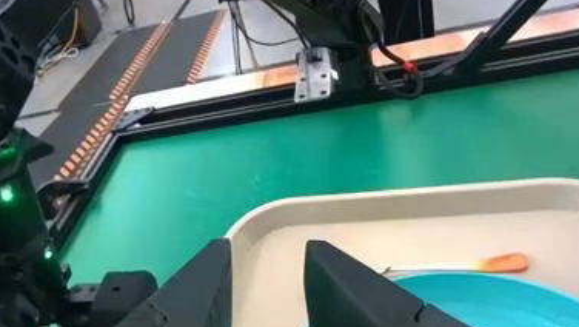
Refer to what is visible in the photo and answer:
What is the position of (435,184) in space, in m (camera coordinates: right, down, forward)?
(0.165, 0.024, 0.602)

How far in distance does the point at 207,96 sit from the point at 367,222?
0.477 metres

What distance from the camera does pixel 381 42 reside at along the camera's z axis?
27.89 inches

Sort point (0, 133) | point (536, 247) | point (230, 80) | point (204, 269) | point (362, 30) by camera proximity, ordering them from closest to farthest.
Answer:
point (204, 269) < point (0, 133) < point (536, 247) < point (362, 30) < point (230, 80)

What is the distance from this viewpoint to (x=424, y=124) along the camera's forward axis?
711mm

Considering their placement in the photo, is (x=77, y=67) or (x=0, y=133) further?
(x=77, y=67)

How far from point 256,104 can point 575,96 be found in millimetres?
461

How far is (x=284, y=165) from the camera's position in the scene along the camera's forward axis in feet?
2.304

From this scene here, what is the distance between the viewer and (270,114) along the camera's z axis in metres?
0.818

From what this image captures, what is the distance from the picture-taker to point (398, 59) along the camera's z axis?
2.612 feet

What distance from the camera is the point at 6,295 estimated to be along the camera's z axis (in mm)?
310

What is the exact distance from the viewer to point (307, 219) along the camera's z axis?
57.0cm

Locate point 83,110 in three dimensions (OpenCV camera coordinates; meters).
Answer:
(-1.606, -0.417, 3.729)

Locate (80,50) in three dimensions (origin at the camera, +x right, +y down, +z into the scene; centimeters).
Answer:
(-217.2, -118.1, 496.8)

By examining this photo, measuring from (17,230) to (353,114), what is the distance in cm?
54.8

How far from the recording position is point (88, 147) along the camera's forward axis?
321.9 centimetres

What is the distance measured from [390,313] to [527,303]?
1.233 feet

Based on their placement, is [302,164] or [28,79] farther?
[302,164]

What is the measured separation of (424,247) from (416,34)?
91.2cm

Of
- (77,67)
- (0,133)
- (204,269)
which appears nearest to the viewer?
(204,269)

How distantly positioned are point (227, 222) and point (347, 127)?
9.44 inches

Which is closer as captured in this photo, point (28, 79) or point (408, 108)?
point (28, 79)

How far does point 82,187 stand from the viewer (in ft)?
2.326
